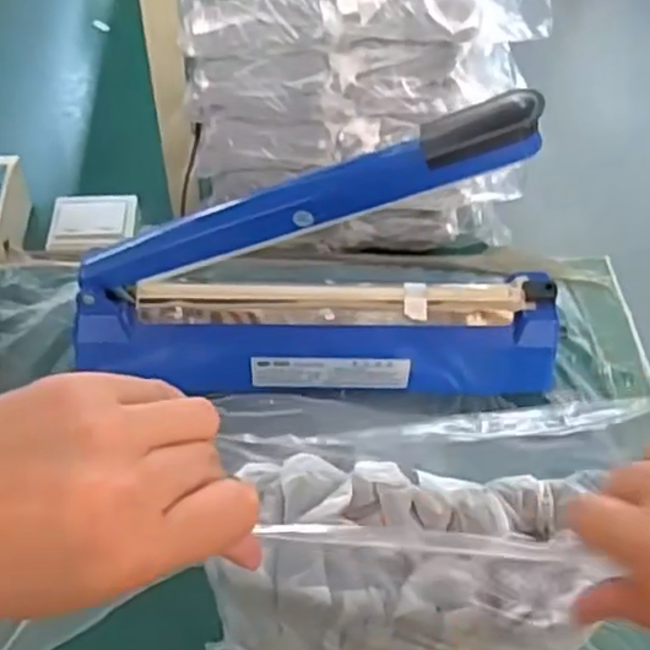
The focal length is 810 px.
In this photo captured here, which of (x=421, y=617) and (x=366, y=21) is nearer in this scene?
(x=421, y=617)

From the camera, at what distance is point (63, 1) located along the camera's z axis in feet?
4.71

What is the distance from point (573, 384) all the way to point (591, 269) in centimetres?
14.5

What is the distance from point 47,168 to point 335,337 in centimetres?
103.0

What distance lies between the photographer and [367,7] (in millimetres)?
679

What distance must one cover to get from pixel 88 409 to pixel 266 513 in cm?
13.3

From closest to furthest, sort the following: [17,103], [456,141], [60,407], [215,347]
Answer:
[60,407] < [456,141] < [215,347] < [17,103]

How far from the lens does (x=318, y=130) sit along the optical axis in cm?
76.0

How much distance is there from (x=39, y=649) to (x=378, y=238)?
1.601ft

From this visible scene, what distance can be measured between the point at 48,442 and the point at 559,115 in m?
2.66

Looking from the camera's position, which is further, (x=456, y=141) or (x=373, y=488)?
(x=456, y=141)

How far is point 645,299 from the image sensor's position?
2.40 meters

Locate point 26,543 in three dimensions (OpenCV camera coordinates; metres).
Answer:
(-0.086, 0.063, 0.239)

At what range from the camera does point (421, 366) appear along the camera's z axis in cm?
69.1

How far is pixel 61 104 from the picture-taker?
1480 mm

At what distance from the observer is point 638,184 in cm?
247.4

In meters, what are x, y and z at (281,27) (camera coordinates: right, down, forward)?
(-0.037, -0.257, 0.698)

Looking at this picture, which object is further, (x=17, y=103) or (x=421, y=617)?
(x=17, y=103)

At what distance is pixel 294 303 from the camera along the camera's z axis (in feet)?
2.16

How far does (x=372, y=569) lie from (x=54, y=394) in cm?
16.5

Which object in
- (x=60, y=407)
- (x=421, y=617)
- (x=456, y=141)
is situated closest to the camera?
(x=60, y=407)

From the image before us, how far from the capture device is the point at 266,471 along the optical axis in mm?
375

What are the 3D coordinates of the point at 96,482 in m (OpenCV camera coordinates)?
(-0.066, 0.046, 0.239)
